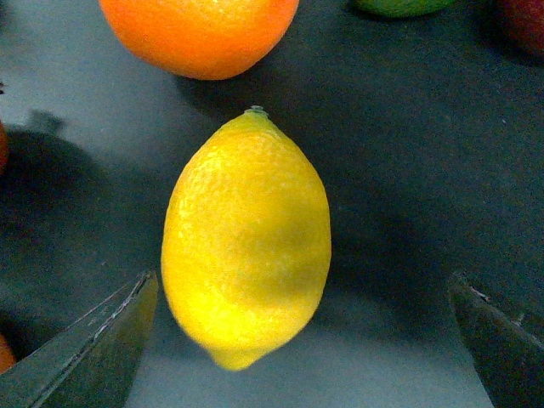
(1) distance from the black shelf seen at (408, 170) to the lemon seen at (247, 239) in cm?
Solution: 11.1 centimetres.
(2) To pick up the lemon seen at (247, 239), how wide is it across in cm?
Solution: 7.0 centimetres.
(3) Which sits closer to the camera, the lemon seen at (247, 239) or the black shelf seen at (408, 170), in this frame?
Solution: The lemon.
